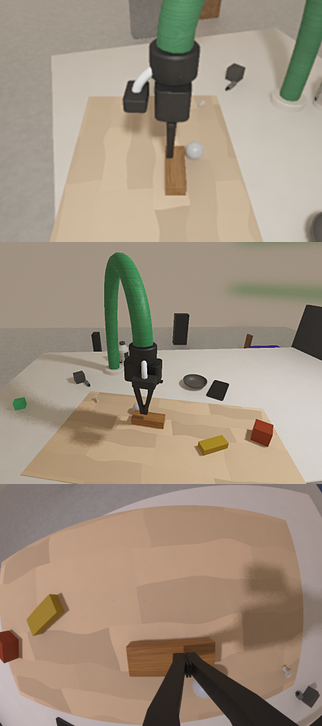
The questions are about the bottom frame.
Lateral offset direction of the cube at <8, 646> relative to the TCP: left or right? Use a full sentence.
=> Relative to the gripper, the cube at <8, 646> is on the left.
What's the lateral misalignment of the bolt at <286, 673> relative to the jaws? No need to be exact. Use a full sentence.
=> I need to move sideways to line up with the bolt at <286, 673>, and the move is 21 cm to the right.
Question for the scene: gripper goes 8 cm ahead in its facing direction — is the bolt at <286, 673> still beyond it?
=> no
